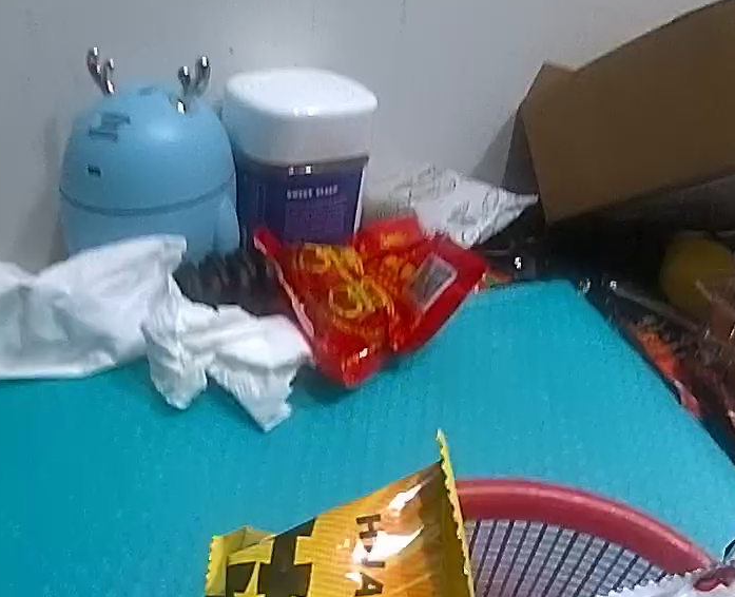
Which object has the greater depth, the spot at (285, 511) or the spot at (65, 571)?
spot at (285, 511)
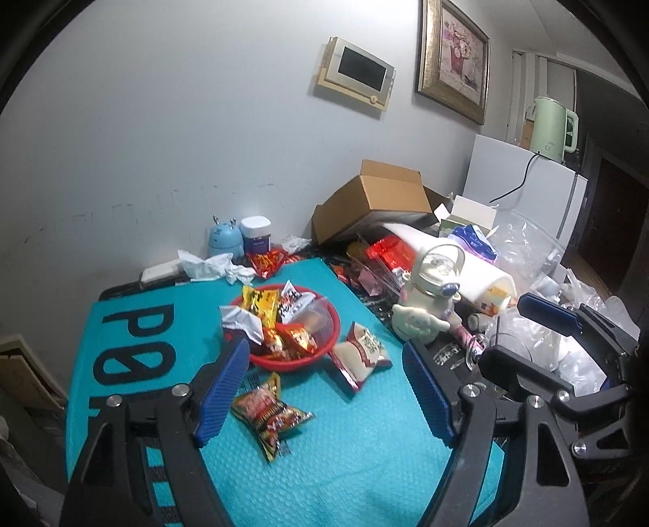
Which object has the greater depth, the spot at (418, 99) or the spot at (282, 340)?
spot at (418, 99)
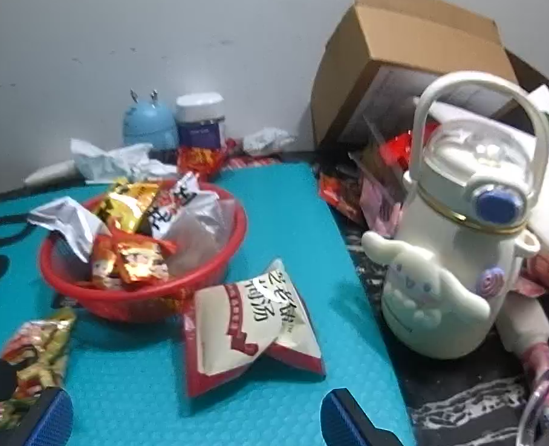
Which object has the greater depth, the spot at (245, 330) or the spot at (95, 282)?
spot at (95, 282)
